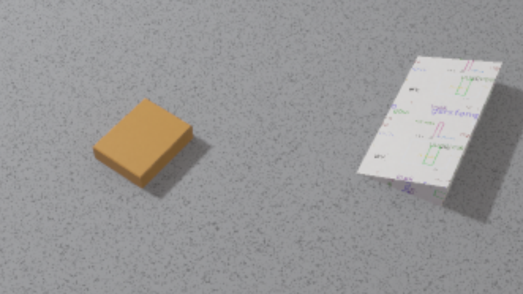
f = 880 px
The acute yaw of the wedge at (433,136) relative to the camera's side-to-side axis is 63°.
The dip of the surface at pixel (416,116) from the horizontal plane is 21°.
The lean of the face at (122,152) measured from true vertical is 89°.
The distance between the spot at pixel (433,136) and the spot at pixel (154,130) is 19.2 cm.
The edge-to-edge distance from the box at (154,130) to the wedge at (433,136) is 11.6 cm.
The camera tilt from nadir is 37°.
